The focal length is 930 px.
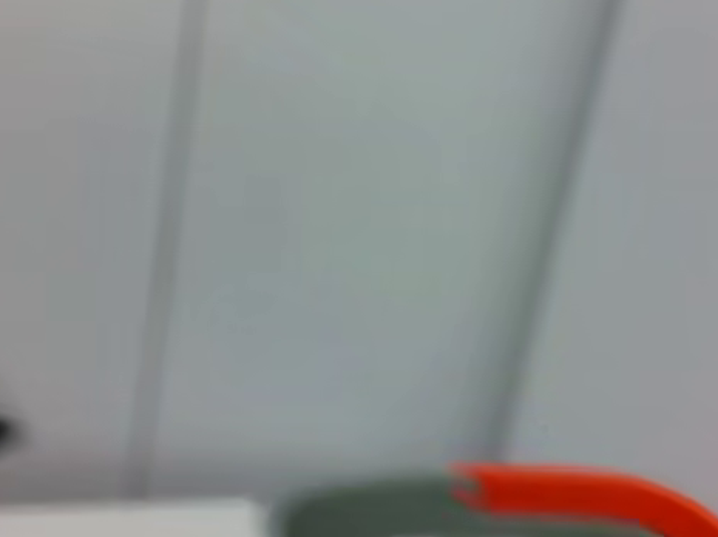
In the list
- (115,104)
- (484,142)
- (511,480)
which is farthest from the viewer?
(484,142)

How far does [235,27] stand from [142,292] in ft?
0.694

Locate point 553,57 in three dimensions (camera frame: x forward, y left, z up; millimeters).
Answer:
(760, -158, 171)

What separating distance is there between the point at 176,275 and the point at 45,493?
203 mm

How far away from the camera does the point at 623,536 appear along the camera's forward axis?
51.5 cm

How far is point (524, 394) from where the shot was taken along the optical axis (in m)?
0.852

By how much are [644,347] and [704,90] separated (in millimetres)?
195

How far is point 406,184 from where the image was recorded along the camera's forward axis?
76.0 centimetres

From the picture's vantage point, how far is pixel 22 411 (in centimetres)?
71.3

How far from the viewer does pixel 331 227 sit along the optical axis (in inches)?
29.59

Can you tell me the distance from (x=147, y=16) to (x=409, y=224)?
0.270 m

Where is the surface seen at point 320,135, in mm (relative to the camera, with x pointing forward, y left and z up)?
(716, 30, 103)

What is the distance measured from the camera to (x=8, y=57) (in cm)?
61.6

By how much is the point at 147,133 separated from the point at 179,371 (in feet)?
0.647

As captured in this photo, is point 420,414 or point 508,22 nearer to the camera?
point 508,22

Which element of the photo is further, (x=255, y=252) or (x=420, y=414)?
(x=420, y=414)

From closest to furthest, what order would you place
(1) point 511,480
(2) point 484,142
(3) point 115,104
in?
(1) point 511,480 → (3) point 115,104 → (2) point 484,142

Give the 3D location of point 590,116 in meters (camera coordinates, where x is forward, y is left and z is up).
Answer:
(0.774, -0.191, 0.126)

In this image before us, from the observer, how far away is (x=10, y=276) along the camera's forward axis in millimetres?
671

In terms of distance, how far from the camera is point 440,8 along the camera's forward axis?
2.331ft

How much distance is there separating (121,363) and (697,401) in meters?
0.428

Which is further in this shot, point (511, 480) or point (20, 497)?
point (20, 497)

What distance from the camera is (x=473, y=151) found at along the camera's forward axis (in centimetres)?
77.0
